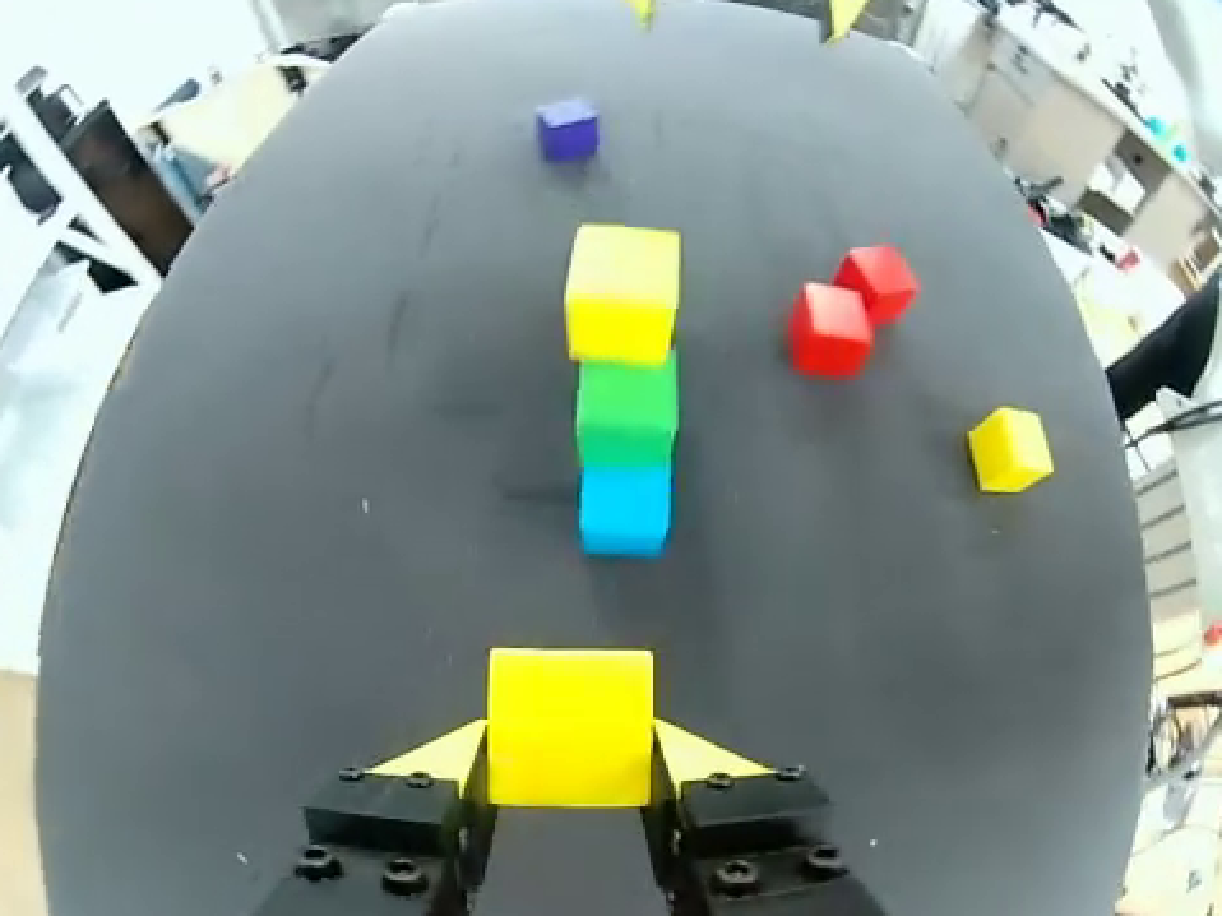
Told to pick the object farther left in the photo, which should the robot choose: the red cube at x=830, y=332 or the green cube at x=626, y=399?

The green cube

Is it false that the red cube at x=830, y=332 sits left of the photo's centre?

Yes

